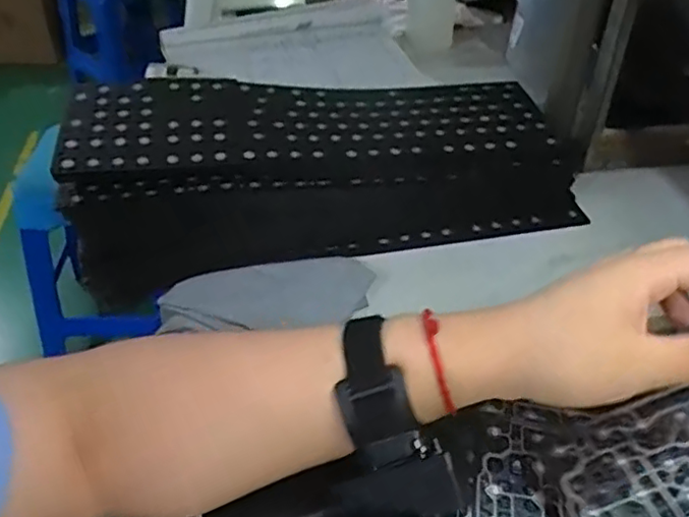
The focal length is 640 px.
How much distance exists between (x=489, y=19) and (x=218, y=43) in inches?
16.83

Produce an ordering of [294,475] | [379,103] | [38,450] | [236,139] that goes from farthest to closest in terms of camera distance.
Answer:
[379,103] → [236,139] → [294,475] → [38,450]

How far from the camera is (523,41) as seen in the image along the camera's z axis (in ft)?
2.761

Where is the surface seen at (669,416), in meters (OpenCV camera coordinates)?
(0.171, 0.083, 0.338)

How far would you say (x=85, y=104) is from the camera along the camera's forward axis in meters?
0.581

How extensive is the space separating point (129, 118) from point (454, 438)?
1.268ft

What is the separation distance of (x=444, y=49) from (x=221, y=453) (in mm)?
737

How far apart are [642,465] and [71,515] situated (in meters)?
0.292

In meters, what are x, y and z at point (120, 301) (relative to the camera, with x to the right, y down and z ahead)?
(-0.190, 0.037, 0.545)

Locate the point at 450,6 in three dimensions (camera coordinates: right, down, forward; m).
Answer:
(0.148, -0.351, 0.897)

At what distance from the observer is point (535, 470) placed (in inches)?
14.40

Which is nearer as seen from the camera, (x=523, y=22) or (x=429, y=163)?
(x=429, y=163)

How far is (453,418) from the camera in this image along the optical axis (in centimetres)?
40.1

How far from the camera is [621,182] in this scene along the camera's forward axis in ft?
2.163

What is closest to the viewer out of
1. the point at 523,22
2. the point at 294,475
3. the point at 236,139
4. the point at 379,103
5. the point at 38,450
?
the point at 38,450

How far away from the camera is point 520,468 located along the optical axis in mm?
367

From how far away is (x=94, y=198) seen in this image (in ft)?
1.746

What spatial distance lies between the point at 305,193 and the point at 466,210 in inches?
5.83

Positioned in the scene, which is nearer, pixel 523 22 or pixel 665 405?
pixel 665 405

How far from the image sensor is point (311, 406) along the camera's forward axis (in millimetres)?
337

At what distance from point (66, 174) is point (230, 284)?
0.160 metres

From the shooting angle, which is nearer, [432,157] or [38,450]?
[38,450]

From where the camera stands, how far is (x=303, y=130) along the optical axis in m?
0.584
